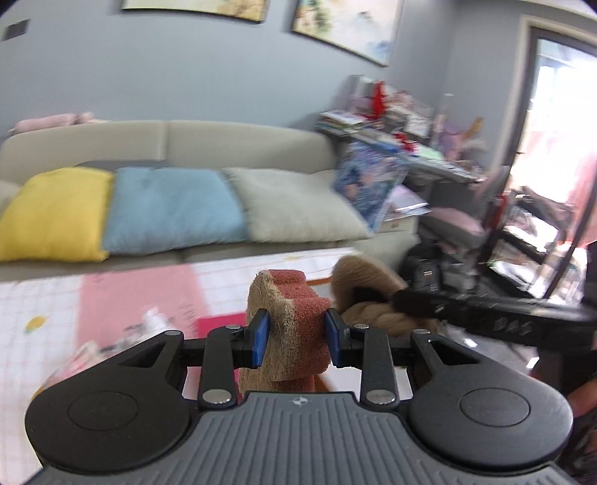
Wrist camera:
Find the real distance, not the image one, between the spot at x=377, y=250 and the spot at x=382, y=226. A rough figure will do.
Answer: 4 inches
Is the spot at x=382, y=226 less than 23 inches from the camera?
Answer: No
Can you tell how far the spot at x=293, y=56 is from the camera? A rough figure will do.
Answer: 54 inches
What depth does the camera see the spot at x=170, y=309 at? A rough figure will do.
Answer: 20 inches
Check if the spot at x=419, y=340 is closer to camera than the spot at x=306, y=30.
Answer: Yes
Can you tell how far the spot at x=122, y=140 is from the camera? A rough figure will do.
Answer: 40 inches
